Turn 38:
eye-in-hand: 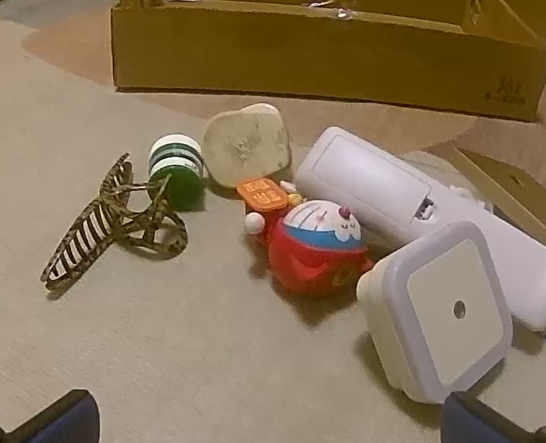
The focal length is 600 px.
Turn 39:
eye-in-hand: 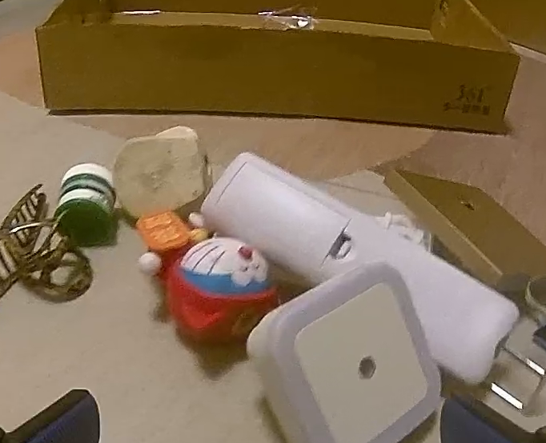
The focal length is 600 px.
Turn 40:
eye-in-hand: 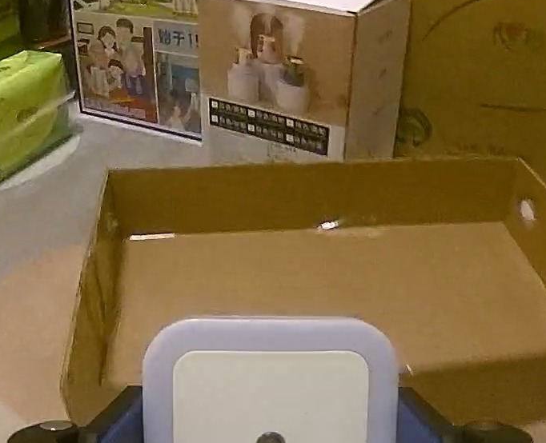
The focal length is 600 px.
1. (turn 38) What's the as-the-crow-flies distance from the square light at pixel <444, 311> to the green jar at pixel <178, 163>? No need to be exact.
162 millimeters.
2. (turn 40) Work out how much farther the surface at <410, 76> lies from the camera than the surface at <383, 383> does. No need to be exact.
396 millimeters.
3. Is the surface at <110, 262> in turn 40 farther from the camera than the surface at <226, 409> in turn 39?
Yes.
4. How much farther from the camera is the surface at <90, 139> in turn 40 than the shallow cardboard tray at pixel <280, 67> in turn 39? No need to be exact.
224 millimeters.
